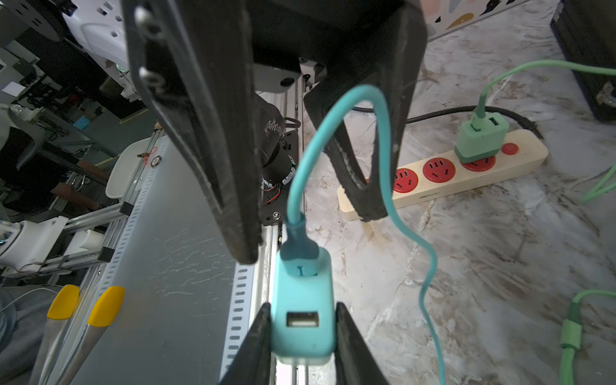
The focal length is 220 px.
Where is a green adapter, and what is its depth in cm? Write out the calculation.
Position in the image: (482, 132)
Edge pixels: (459, 130), (502, 145)
Span in pixels = √((502 − 459)² + (145 − 130)²) = 46 px
True span ≈ 5.1 cm
Depth = focal length × true span ÷ span in pixels = 220 × 5.1 ÷ 46 = 24.4 cm
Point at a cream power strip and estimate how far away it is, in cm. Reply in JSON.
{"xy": [437, 177], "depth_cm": 27.9}
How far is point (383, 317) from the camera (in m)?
0.26
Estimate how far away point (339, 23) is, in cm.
8.8
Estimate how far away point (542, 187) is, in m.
0.26
